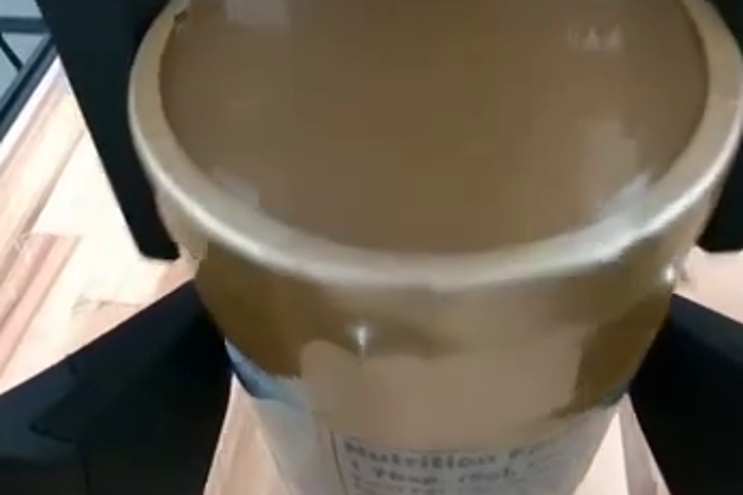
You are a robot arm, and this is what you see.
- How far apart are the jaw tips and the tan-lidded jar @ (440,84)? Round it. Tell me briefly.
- The tan-lidded jar @ (440,84) is located 5 centimetres from the end effector's fingertips.
